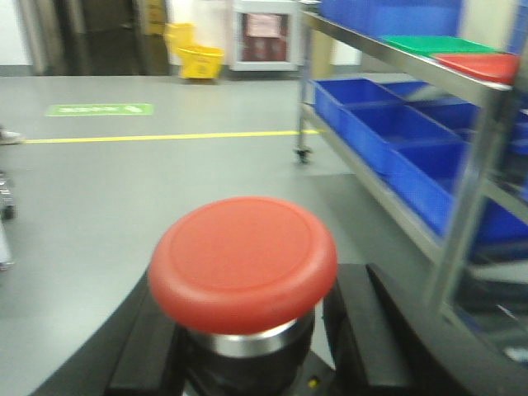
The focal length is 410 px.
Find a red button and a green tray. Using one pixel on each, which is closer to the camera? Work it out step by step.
Red button: at (243, 258), depth ≈ 8.6 cm
Green tray: at (429, 43), depth ≈ 150.5 cm
Depths: 8.6 < 150.5
Closer to the camera: red button
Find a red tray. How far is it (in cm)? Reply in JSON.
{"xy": [487, 65], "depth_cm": 112.9}
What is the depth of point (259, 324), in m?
0.08
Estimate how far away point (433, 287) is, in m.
1.22
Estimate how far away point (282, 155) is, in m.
2.73
